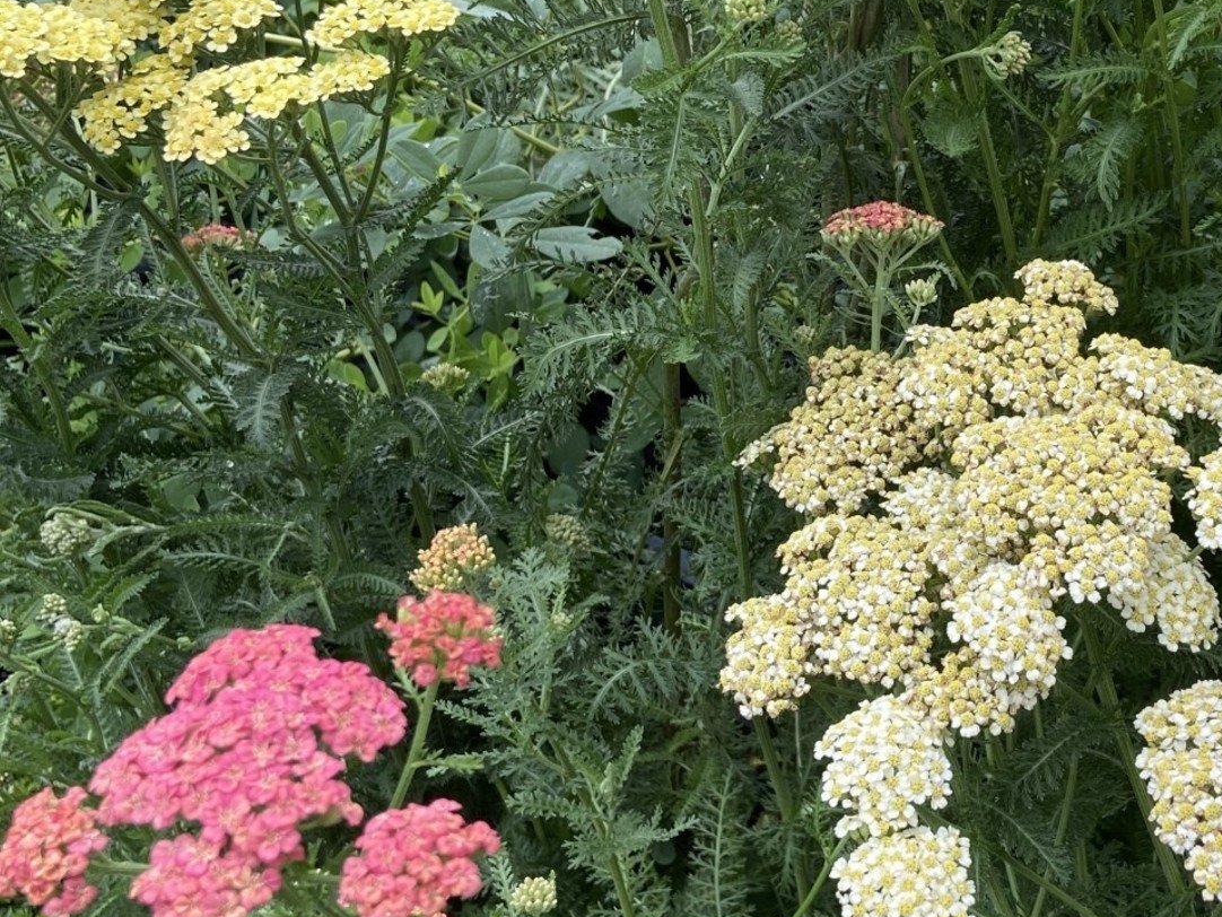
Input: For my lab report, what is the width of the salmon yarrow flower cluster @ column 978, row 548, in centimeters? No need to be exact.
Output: 8 cm
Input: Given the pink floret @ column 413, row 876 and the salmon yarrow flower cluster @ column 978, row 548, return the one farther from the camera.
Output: the salmon yarrow flower cluster
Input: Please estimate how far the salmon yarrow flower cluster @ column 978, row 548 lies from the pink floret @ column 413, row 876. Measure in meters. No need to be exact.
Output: 0.12 m
